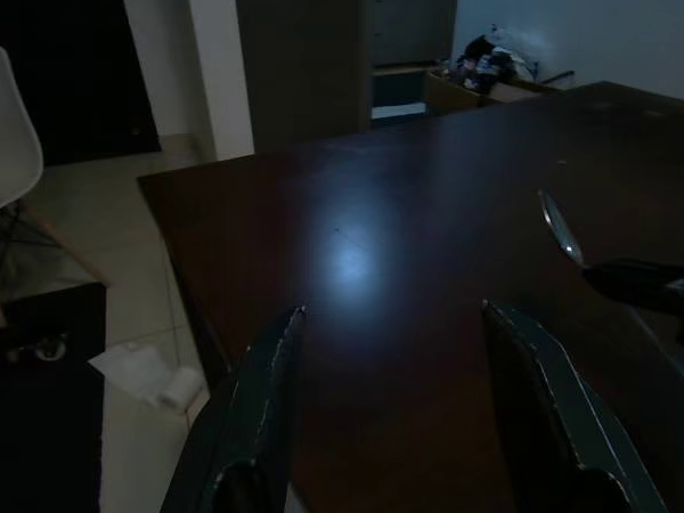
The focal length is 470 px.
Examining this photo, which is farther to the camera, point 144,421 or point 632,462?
point 144,421

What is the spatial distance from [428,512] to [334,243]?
26.9 centimetres

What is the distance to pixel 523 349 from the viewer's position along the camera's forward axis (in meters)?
0.085

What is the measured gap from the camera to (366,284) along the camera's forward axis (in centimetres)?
42.0

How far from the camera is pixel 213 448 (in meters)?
0.070

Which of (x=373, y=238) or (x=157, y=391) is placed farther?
(x=157, y=391)

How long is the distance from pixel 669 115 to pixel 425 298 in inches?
27.17

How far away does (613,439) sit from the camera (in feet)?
0.223

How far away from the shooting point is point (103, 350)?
116.0cm

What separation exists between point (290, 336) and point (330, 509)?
0.205 m

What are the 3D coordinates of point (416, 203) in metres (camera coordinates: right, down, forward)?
(0.086, -0.060, 0.534)

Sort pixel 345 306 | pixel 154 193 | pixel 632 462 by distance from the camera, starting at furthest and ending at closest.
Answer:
1. pixel 154 193
2. pixel 345 306
3. pixel 632 462

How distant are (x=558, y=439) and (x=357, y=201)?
475mm

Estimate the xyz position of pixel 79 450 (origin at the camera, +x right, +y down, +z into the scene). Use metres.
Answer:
(-0.518, 0.384, 0.943)

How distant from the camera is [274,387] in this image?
0.080 metres

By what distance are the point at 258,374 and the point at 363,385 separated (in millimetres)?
254

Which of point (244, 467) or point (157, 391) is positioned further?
point (157, 391)

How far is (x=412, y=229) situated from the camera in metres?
0.492

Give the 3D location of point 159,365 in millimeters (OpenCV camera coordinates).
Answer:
(-424, 255, 1110)

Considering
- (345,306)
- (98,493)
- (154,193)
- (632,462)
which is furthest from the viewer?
(98,493)

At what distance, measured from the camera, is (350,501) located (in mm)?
263

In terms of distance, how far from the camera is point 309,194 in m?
0.554
